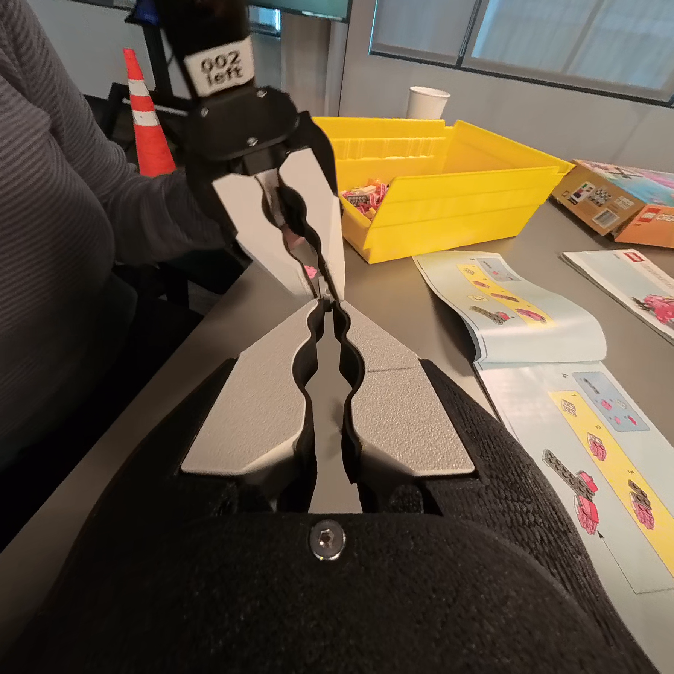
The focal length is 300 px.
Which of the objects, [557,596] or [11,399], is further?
[11,399]

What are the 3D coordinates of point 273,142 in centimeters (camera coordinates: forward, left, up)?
(18.5, 4.0, 12.1)

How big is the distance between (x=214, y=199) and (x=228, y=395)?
0.14 m

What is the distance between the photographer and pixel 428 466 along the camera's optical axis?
66 millimetres

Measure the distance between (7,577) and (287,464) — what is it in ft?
0.57

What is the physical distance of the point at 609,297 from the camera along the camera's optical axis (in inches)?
14.55

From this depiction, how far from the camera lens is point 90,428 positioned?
30.4 centimetres

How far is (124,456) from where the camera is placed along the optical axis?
179mm

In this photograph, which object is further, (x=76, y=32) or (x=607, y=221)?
(x=76, y=32)

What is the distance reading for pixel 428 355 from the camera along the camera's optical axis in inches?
10.57

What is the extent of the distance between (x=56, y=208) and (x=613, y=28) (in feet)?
11.24

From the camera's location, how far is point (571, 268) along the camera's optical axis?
408 millimetres

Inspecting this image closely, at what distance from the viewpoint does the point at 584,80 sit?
224.3 centimetres

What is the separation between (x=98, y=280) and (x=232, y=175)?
0.635ft

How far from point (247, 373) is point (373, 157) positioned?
0.48m

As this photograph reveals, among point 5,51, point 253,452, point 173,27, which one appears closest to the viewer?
point 253,452

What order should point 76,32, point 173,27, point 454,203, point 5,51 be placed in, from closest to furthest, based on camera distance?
point 173,27 < point 5,51 < point 454,203 < point 76,32

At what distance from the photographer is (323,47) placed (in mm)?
2200

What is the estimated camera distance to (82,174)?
0.28m

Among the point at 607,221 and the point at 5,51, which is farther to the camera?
the point at 607,221

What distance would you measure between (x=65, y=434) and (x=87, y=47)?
3.84m

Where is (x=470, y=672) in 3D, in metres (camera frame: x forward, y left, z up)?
(0.039, -0.017, -0.042)

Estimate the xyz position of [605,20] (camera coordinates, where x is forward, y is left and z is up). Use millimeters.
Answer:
(2039, -1813, 2142)
